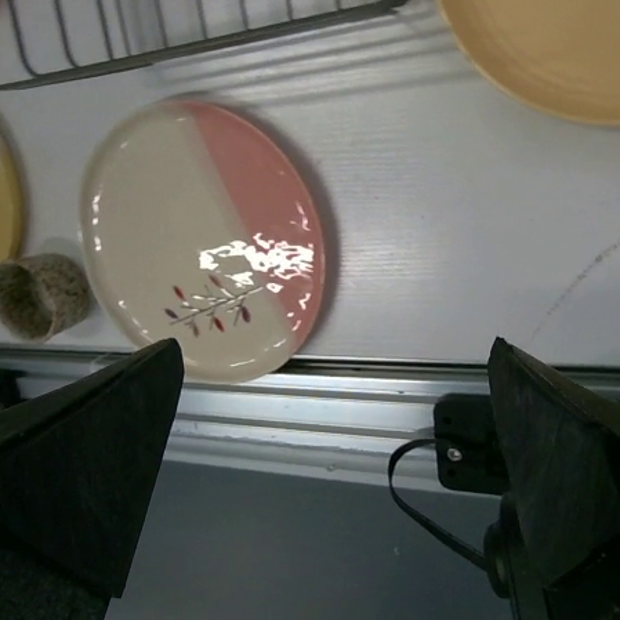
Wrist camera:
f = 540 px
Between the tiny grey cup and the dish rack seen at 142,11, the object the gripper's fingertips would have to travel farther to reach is the tiny grey cup.
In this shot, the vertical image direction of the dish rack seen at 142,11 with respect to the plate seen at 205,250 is up.
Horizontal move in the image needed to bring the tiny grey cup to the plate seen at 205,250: right.
